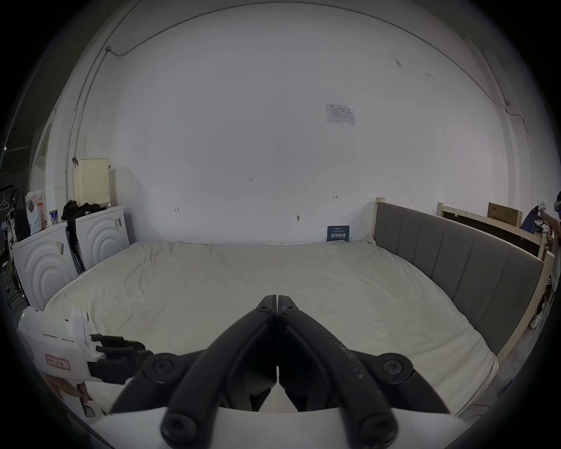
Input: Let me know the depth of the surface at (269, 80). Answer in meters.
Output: 0.951
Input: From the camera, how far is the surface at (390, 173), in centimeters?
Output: 111.0
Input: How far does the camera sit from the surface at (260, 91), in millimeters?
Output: 976
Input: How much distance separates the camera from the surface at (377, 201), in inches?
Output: 43.2
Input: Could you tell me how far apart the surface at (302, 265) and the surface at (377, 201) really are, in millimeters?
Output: 758
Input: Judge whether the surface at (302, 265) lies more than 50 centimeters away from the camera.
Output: yes
